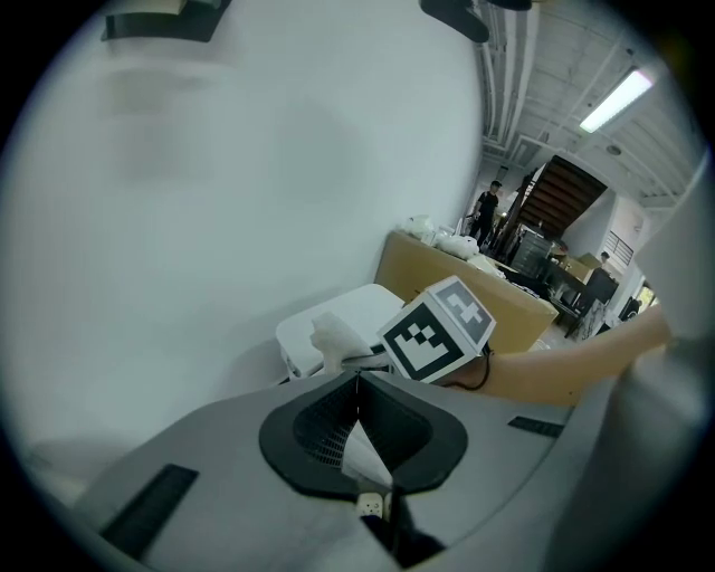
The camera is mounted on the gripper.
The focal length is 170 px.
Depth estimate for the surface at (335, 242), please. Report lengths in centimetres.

54.2 centimetres

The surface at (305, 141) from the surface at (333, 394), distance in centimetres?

44.3 centimetres

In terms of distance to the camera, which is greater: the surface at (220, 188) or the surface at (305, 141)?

The surface at (305, 141)

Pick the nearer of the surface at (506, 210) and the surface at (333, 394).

The surface at (333, 394)

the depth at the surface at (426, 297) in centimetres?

12.4 centimetres

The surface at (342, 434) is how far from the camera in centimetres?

8.5 centimetres

